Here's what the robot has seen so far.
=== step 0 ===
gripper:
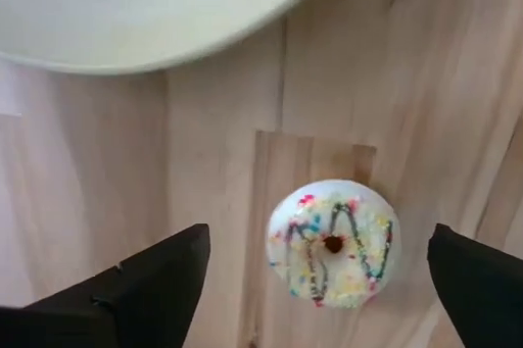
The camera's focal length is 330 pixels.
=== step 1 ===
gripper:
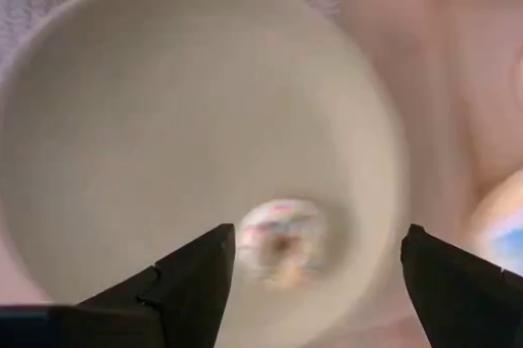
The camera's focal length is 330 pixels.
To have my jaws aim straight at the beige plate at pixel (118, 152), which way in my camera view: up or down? Camera frame says up.
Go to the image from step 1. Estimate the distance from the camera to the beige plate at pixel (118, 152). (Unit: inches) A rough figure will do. The beige plate at pixel (118, 152) sits about 7 inches away.
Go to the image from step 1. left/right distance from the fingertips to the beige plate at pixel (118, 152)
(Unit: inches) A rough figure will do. 4 inches to the left to line up with the beige plate at pixel (118, 152).
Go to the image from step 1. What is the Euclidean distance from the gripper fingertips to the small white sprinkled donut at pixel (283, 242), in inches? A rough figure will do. That's about 3 inches.
